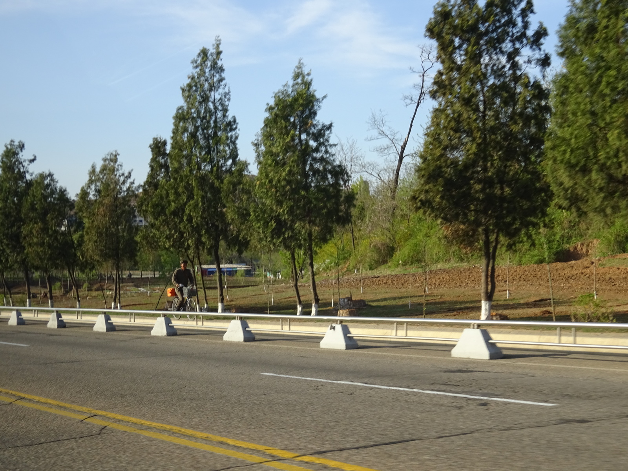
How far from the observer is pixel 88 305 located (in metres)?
54.4

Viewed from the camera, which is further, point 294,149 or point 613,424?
point 294,149

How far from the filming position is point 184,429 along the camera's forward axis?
753 centimetres

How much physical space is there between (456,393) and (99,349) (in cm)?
1049

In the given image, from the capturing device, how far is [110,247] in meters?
43.7

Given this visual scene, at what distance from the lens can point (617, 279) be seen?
108 ft

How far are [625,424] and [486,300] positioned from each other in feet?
54.3

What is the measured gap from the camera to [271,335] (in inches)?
813

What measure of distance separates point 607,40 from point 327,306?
23.2m

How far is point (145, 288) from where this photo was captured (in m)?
76.6

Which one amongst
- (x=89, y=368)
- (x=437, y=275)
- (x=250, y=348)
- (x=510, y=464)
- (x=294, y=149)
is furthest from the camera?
(x=437, y=275)

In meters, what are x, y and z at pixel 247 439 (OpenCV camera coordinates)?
(-0.68, 2.09, 6.98)

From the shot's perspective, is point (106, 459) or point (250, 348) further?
point (250, 348)

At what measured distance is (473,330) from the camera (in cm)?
1376

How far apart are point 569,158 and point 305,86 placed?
13890 millimetres

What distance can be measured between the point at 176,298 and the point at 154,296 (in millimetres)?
34456

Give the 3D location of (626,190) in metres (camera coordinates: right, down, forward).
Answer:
(8.88, -1.27, 19.41)

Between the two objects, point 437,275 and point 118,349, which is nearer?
point 118,349

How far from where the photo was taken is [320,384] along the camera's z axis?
10.6m

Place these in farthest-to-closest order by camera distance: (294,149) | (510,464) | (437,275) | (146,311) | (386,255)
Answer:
1. (386,255)
2. (437,275)
3. (294,149)
4. (146,311)
5. (510,464)

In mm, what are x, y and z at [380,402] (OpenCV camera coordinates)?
(870, 2183, 8914)

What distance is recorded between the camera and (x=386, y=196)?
61.8 m

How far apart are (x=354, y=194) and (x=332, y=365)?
63.5ft
